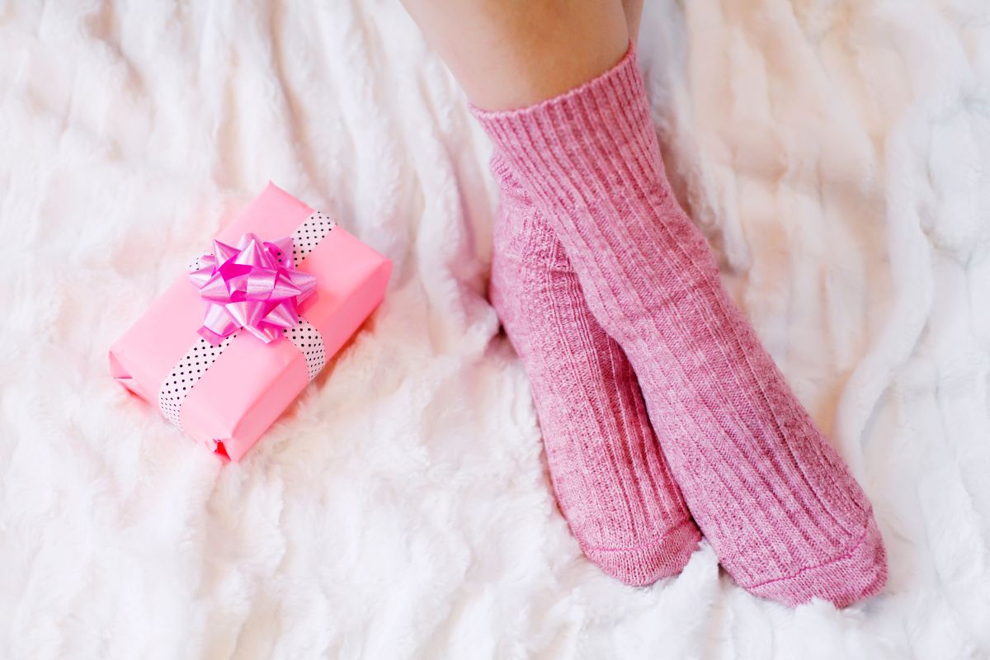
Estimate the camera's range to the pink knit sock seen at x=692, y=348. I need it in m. 0.738 m from the camera.
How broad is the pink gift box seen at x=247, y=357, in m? Maybe 0.096 m.
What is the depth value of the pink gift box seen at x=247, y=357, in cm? The camera is 75.9 cm from the pink gift box seen at x=247, y=357.
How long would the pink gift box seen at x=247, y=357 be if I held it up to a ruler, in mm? That's around 155 mm.
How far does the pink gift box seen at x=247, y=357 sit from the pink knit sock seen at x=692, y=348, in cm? Just about 25.7 cm.
